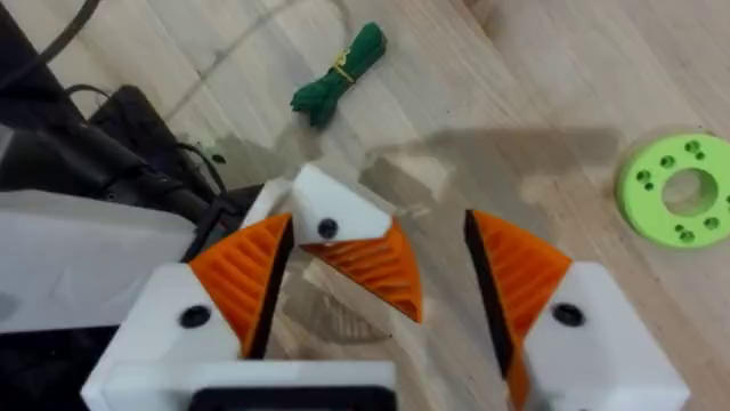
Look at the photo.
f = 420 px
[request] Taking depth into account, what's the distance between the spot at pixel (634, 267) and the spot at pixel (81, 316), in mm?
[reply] Around 386 mm, point to point.
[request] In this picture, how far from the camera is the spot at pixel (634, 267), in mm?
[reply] Maybe 349 mm.
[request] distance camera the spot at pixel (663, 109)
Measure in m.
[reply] It's roughly 0.328 m from the lens.
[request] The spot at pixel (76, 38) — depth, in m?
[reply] About 0.417 m.
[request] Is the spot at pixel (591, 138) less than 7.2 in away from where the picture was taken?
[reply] No.
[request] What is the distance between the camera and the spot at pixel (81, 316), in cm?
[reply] Looks like 18.4 cm.
